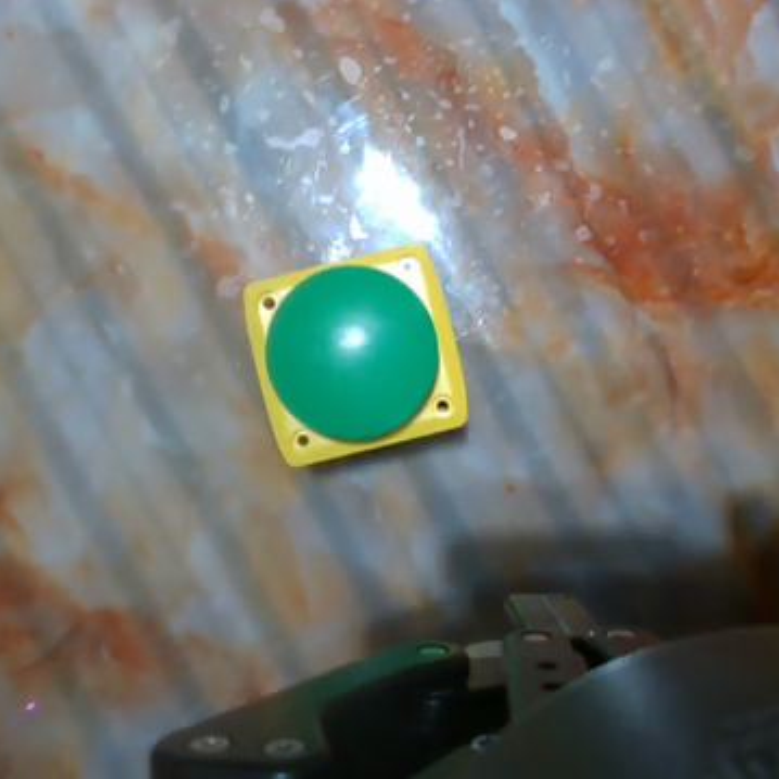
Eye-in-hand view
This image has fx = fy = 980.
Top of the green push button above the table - 0.091 m
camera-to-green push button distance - 0.334 m
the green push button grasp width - 0.059 m
